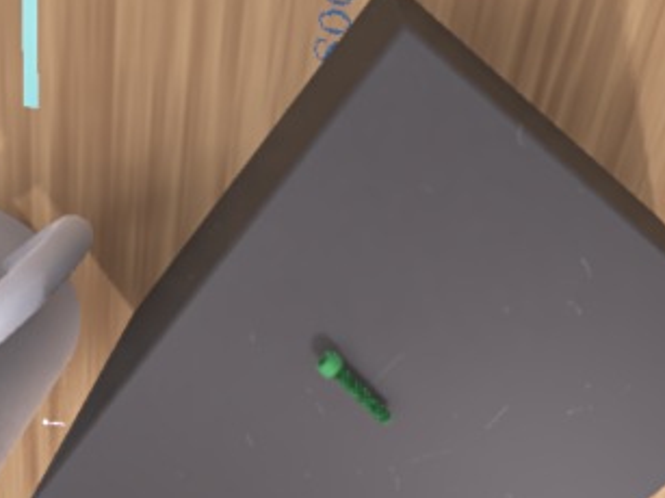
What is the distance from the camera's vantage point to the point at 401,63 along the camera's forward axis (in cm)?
14.0

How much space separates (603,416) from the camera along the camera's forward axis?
0.541 ft

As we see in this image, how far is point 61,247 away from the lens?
0.640ft

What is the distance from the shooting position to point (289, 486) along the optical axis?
0.174 m

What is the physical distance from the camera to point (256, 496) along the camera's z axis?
17.6 cm

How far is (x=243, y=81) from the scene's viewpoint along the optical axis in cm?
23.8

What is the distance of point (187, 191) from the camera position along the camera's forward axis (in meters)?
0.251
